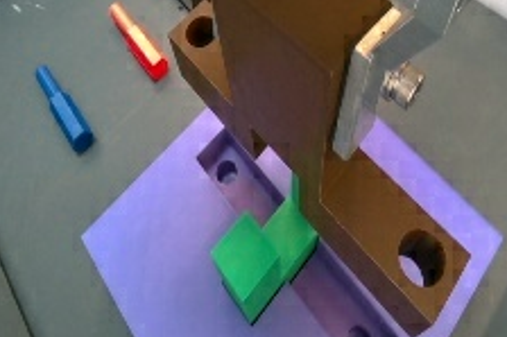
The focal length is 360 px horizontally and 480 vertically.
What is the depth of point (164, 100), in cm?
39.2
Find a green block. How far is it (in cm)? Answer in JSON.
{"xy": [247, 263], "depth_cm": 21.0}
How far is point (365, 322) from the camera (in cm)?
26.4
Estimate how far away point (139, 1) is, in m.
0.45
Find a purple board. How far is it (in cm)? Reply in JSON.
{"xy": [152, 247], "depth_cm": 27.2}
